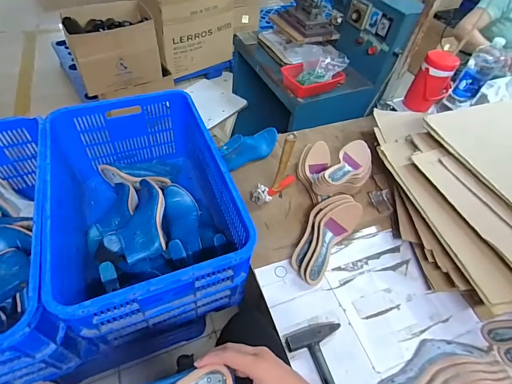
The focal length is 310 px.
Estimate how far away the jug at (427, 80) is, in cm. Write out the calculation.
Edges: (448, 51), (416, 112)
True size: about 25.9 cm
Size in the image = sqrt((448 - 416)^2 + (112 - 51)^2) = 69 px
Distance = focal length * true size / size in the image = 310 * 25.9 / 69 = 116.4 cm
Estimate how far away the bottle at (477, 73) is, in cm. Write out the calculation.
Edges: (505, 40), (446, 108)
True size: about 30.9 cm
Size in the image = sqrt((505 - 446)^2 + (108 - 40)^2) = 90 px
Distance = focal length * true size / size in the image = 310 * 30.9 / 90 = 106.4 cm
